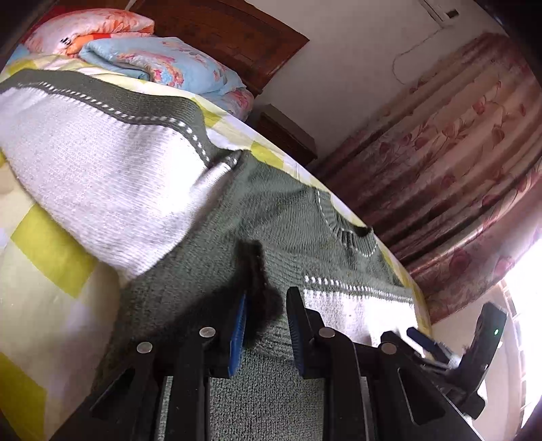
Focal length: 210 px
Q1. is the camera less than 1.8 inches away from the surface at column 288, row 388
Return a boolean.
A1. False

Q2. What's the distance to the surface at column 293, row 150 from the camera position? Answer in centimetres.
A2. 127.8

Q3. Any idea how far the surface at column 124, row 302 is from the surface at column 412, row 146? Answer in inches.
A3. 47.5

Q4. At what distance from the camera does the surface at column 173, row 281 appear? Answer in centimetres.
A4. 9.3

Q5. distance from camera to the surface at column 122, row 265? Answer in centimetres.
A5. 7.9

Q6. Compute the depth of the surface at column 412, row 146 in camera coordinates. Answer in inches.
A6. 31.9

